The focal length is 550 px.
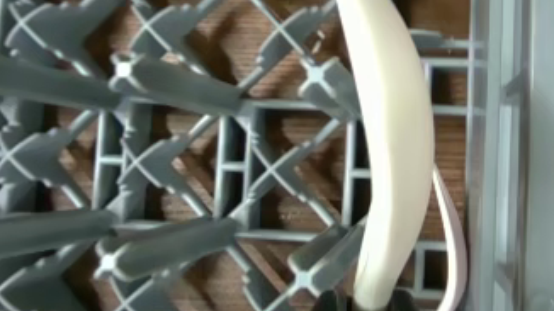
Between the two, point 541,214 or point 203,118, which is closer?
point 541,214

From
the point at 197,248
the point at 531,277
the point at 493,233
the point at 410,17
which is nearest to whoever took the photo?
the point at 531,277

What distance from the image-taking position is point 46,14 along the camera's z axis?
0.779 ft

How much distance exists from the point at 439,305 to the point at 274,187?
0.079 metres

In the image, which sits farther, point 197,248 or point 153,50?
point 153,50

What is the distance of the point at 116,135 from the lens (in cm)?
24.5

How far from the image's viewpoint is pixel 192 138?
0.760ft

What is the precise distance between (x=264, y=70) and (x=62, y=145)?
0.091m

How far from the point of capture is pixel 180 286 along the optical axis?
24.8 centimetres

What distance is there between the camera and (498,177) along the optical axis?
159 mm

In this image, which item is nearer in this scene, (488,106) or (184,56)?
(488,106)

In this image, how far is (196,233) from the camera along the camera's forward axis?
197 mm

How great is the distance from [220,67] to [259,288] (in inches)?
3.77

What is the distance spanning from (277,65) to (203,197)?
0.064 metres

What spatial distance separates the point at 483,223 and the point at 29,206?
0.634 feet

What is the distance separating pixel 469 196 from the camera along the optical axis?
0.196 meters

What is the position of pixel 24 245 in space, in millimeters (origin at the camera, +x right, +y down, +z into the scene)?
(-80, 29, 195)

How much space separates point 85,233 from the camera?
0.744 feet

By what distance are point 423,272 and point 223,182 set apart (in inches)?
3.41

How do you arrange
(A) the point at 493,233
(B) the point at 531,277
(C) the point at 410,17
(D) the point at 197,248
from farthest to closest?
(C) the point at 410,17 > (D) the point at 197,248 > (A) the point at 493,233 > (B) the point at 531,277

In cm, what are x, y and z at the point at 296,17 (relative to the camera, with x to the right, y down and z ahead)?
(0.8, -5.1, 20.4)

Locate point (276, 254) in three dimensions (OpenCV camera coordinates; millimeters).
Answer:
(1, 40, 233)

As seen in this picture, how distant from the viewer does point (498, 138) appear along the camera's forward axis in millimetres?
159
